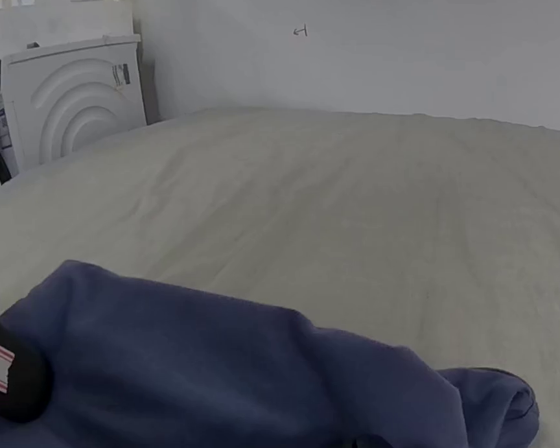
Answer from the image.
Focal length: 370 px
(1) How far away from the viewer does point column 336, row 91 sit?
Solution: 1111 mm
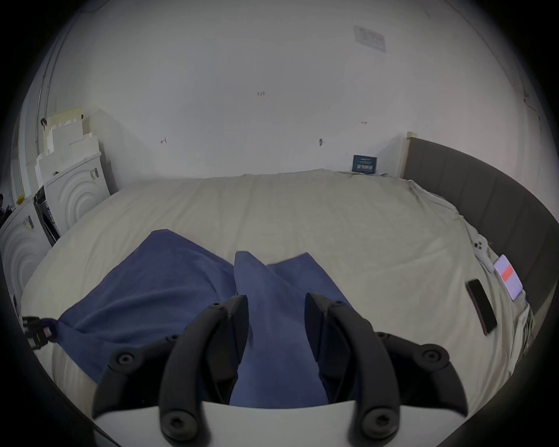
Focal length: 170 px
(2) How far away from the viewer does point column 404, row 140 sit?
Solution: 811 mm
